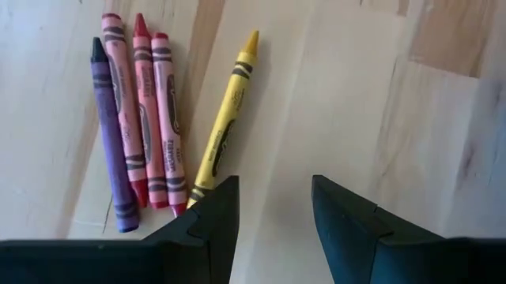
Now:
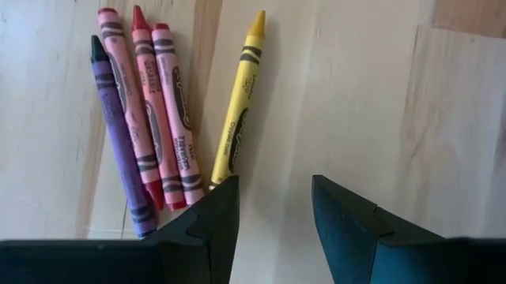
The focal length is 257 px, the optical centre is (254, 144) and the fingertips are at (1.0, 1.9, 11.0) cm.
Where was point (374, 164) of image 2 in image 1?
[348, 178]
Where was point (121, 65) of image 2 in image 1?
[119, 68]
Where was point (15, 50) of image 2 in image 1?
[17, 45]
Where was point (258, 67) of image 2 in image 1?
[248, 81]
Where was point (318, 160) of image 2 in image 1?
[298, 170]
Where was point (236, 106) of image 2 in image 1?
[224, 116]
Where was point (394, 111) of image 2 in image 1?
[370, 132]
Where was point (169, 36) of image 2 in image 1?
[167, 45]
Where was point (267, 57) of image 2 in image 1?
[257, 73]
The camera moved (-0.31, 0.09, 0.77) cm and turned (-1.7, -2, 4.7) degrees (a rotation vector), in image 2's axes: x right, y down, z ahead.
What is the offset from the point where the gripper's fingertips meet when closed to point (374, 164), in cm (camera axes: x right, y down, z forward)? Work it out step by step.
In image 1: (348, 178)
Lens distortion: small
Without the rotation = (348, 178) rotated by (1.7, 2, -4.7) degrees = (360, 162)
Shift in x = 360 - 374 = -14 px
Pixels from centre = 360 - 254 = 106 px
Depth = (focal length * move right - pixels from centre * move ahead) / shift = (257 * (-0.31) - 106 * 0.77) / (-14) = (-79.67 - 81.62) / (-14) = -161.29 / (-14) = 11.5 cm
Right of the camera = (x - centre x) * depth / focal length = (374 - 254) * 11.5 / 257 = 5.4 cm
Down from the camera = (y - centre y) * depth / focal length = (164 - 144) * 11.5 / 257 = 0.9 cm
From the fingertips = (right, down, depth) - fingertips = (5.4, 0.9, 11.5) - (1.0, 1.9, 11.0) = (4.4, -1.0, 0.5) cm
If I closed now, would that point be between the fingertips? maybe
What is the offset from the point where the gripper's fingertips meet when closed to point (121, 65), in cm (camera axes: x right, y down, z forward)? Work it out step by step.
In image 1: (119, 68)
Lens distortion: small
Without the rotation = (119, 68) rotated by (1.7, 2, -4.7) degrees = (123, 72)
Shift in y = 72 - 65 = 7 px, too small to triangulate
Depth by eye: about 11.2 cm
Right of the camera = (x - centre x) * depth / focal length = (121 - 254) * 11.2 / 257 = -5.8 cm
Down from the camera = (y - centre y) * depth / focal length = (65 - 144) * 11.2 / 257 = -3.4 cm
From the fingertips = (right, down, depth) - fingertips = (-5.8, -3.4, 11.2) - (1.0, 1.9, 11.0) = (-6.8, -5.3, 0.2) cm
If I closed now, would that point be between the fingertips? no
